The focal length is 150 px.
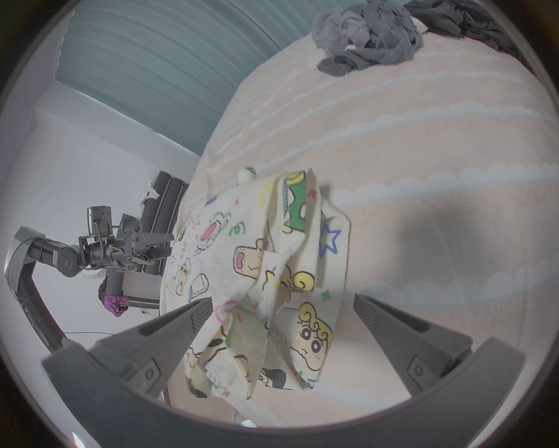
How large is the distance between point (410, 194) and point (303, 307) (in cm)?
11.7

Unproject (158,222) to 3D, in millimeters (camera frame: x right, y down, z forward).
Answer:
(-1369, -15, 1434)

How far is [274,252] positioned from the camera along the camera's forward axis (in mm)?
108

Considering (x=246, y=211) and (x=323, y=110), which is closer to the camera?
(x=246, y=211)

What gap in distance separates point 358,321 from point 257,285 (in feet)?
0.249

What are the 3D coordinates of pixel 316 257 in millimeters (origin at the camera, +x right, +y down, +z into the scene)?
(26, 23, 102)

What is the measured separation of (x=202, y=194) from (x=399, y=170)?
0.395m

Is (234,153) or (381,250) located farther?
(234,153)

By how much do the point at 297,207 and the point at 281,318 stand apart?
90 mm

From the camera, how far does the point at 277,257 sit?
0.344 feet

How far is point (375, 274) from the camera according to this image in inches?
3.52

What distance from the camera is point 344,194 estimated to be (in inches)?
4.85

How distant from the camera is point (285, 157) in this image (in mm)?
193

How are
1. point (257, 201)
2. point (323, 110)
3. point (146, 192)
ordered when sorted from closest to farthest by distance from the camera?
1. point (257, 201)
2. point (323, 110)
3. point (146, 192)

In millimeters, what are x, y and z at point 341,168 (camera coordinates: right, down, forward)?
(61, -53, 133)

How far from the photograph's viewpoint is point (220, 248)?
140mm

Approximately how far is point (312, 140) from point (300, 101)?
0.129 meters

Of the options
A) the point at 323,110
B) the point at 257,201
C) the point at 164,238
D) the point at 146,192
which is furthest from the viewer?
the point at 146,192

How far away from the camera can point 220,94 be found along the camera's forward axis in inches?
45.90

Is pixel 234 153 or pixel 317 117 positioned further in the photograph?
pixel 234 153

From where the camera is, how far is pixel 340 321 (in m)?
0.091

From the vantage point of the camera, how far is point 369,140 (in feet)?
0.400

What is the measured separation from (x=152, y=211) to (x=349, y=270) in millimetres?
1980
